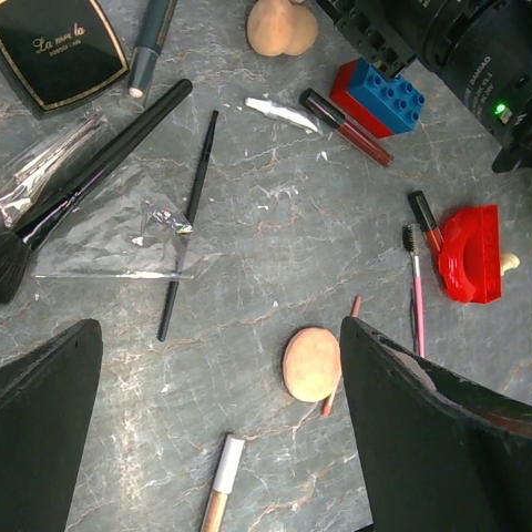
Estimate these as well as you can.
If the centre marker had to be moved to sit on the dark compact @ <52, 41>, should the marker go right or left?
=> left
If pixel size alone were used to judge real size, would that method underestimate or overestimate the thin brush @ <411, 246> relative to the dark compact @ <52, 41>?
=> underestimate
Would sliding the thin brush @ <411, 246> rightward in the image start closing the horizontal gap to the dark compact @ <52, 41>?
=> no
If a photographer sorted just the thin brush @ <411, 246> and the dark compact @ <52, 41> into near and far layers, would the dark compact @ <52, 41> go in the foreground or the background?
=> the foreground
